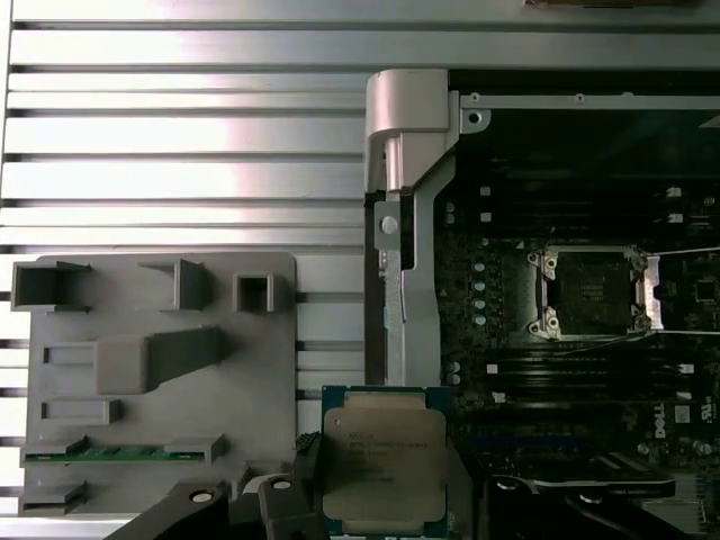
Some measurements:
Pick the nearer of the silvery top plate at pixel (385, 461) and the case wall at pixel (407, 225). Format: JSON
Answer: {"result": "silvery top plate"}
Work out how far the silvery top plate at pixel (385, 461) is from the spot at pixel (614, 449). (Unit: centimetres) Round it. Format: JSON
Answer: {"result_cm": 26}
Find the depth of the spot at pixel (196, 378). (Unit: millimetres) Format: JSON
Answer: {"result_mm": 361}
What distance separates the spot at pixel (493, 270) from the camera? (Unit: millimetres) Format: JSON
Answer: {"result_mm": 352}
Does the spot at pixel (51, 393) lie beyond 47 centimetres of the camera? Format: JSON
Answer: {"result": false}
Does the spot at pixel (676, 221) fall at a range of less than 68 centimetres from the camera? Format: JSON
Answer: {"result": true}
